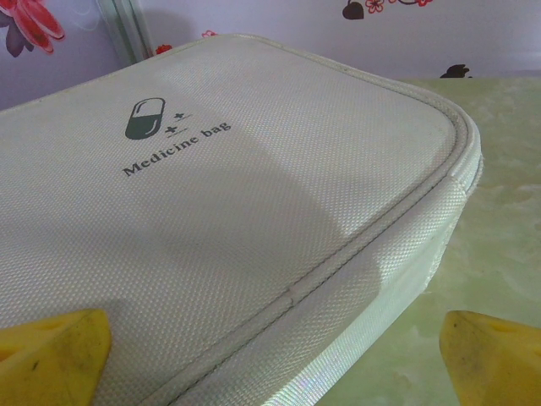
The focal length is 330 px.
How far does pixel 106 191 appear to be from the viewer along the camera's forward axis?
134 mm

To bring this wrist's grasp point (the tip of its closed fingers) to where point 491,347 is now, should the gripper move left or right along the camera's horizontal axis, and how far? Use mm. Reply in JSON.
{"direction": "right", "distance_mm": 49}

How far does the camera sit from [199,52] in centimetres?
24.1

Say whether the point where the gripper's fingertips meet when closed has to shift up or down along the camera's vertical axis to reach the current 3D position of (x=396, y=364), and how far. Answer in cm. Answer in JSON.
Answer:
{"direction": "down", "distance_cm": 5.3}

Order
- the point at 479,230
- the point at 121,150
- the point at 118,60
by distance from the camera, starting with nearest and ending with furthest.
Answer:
the point at 121,150 → the point at 479,230 → the point at 118,60

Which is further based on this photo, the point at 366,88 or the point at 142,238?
the point at 366,88

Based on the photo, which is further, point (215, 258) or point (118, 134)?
point (118, 134)

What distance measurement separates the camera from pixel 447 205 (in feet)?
0.418

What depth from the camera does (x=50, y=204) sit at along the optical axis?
13.3 centimetres

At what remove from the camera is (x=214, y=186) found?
13.3 cm

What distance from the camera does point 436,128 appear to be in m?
0.153

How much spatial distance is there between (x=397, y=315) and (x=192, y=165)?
0.135 metres

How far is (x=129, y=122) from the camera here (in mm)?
172

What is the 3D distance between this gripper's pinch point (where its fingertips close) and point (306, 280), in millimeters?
14

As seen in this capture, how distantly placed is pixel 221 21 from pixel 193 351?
0.417 metres

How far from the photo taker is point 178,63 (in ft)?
0.751

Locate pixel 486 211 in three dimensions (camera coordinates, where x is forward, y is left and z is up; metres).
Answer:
(0.235, -0.154, -0.007)

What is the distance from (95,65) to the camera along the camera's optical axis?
15.04 inches

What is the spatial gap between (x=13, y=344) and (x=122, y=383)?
2.8 cm

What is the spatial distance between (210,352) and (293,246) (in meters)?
0.041

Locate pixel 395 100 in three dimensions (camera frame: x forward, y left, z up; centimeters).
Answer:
(17.1, -6.5, 5.3)

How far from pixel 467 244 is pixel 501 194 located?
0.200 ft

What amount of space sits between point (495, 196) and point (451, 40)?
228mm

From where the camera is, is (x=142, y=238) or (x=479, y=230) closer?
(x=142, y=238)

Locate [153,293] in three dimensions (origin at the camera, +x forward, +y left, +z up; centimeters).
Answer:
(10.1, 3.6, -2.8)

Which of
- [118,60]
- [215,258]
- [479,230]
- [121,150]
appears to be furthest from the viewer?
[118,60]

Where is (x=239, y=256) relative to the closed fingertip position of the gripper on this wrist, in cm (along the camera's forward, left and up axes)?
(1.3, 1.1, 1.2)
